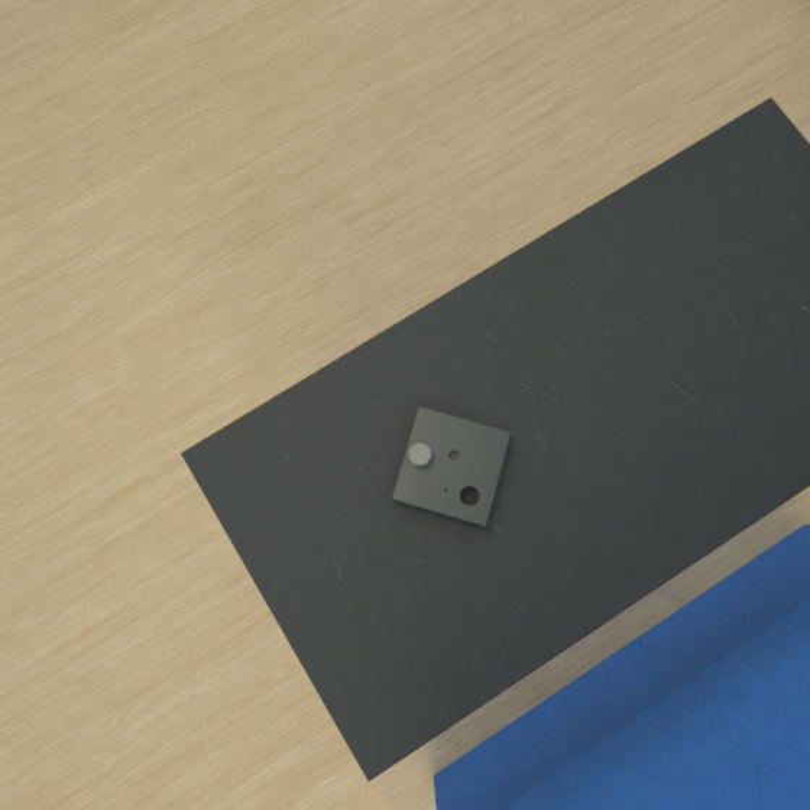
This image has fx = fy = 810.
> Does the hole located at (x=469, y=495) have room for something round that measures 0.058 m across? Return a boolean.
False
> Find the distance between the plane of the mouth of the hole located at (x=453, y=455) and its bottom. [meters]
0.010 m
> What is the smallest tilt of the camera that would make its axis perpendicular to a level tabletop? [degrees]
13 deg
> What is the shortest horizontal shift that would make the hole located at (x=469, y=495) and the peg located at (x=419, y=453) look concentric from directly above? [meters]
0.091 m
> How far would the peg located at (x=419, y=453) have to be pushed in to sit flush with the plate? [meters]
0.019 m
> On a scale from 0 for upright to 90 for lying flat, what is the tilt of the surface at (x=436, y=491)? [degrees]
89 deg
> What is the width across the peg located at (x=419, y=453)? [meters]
0.031 m
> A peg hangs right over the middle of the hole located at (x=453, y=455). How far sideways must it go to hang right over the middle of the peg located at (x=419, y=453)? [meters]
0.049 m
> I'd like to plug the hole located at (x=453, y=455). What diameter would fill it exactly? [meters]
0.015 m
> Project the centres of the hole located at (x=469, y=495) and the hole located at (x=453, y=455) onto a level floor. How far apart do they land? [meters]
0.062 m
